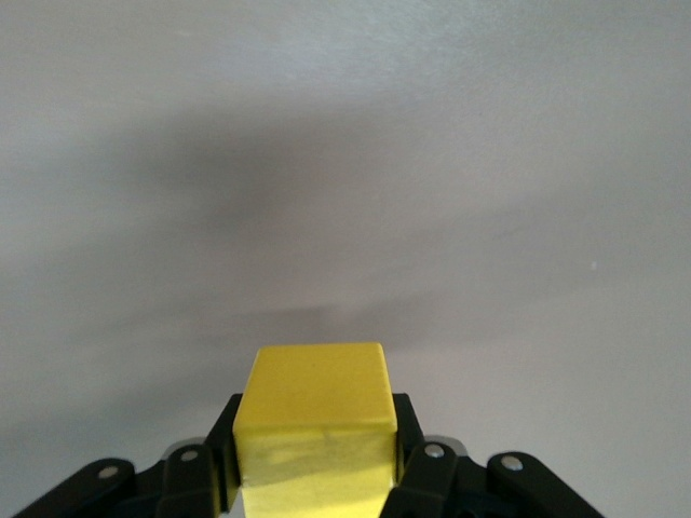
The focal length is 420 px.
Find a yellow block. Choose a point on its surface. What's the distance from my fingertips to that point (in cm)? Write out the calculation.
Where the fingertips would meet: at (320, 412), depth ~ 16.4 cm
Yellow block: at (315, 421), depth ~ 12.8 cm
Forward = object depth - fingertip depth = 12.8 - 16.4 = -3.6 cm
Right of the fingertips ~ 0.1 cm
Down from the fingertips ~ -1.1 cm
Distance = sqrt(forward**2 + right**2 + down**2) = sqrt((-3.6)**2 + 0.1**2 + (-1.1)**2) = 3.8 cm
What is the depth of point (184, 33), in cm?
16.7
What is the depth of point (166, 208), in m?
0.192
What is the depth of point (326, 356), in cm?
15.9
